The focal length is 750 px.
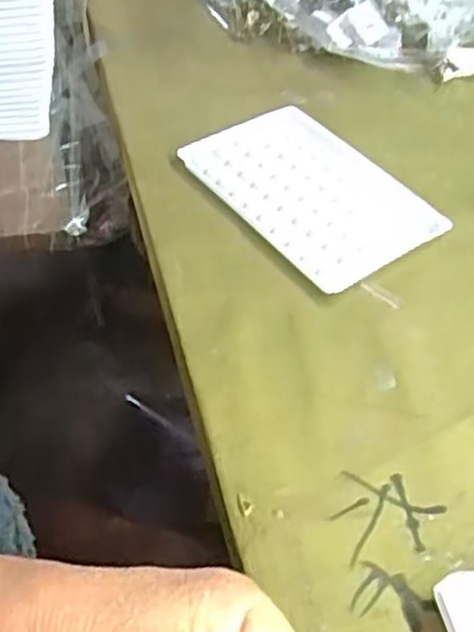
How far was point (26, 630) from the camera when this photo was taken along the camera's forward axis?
19.0 centimetres

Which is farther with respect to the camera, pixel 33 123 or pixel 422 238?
pixel 33 123

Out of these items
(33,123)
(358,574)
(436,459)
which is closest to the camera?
(358,574)

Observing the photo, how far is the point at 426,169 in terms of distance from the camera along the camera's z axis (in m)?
0.469

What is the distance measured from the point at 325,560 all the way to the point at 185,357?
0.106 meters

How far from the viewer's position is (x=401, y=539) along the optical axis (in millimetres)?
315

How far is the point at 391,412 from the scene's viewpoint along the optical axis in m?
0.349

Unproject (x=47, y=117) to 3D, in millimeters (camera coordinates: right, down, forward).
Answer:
(-131, -137, 495)

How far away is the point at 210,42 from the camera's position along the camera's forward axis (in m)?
0.530

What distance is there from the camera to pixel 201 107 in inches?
18.65

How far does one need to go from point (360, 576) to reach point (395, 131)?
11.38 inches

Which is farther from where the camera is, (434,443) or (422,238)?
(422,238)

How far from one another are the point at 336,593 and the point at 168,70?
0.351 m

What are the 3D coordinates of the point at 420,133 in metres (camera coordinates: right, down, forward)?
(0.116, -0.118, 0.488)

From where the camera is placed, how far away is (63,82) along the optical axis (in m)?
0.511

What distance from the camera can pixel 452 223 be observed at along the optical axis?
1.406 feet

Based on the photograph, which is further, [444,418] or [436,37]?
[436,37]

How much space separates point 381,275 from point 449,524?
5.07 inches

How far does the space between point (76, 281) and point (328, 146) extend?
70.8 cm

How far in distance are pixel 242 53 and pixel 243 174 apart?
0.458ft

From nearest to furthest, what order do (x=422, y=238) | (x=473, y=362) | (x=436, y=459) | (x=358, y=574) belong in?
(x=358, y=574) < (x=436, y=459) < (x=473, y=362) < (x=422, y=238)

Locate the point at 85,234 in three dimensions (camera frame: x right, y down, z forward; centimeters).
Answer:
(-9.4, -5.1, 45.5)

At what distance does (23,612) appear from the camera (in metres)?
0.193
